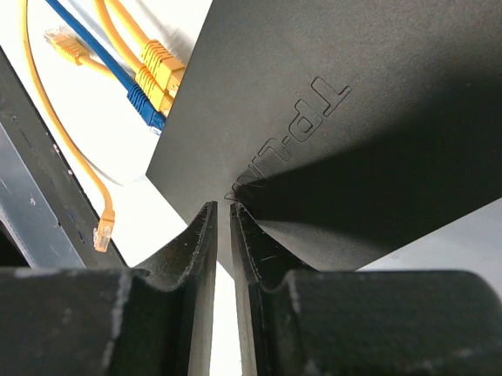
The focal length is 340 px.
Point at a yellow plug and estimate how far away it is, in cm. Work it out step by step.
Position in the image: (166, 67)
Opposite edges: (154, 77), (173, 55)
Span in pixels = √((173 - 154)² + (77 - 55)²) = 29 px
Real span ≈ 1.5 cm
Distance = focal length · real span / span in pixels = 340 · 1.5 / 29 = 17.6 cm
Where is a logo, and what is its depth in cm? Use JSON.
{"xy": [313, 112], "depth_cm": 11.2}
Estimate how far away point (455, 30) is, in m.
0.077
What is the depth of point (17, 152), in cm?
44.8
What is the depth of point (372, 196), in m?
0.109
